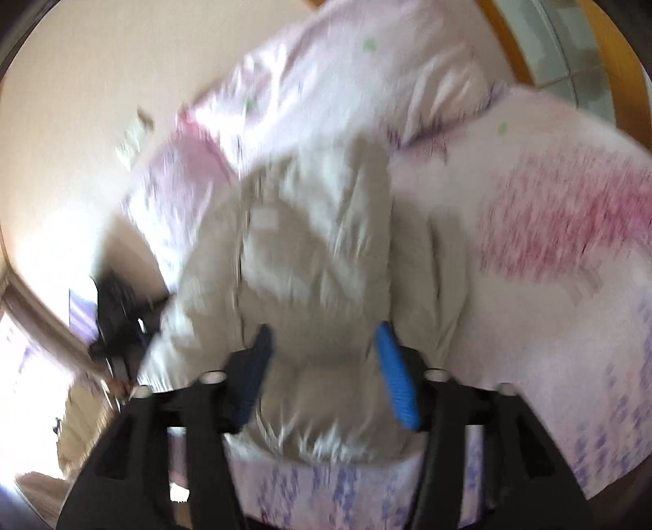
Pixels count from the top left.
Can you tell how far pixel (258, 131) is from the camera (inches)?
16.8 inches.
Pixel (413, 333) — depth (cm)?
14.2 centimetres.
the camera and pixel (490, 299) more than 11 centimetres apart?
Yep.
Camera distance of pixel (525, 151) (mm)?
216 millimetres.
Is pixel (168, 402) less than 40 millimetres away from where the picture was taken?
Nope.
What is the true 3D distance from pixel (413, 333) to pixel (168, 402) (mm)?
133 millimetres.
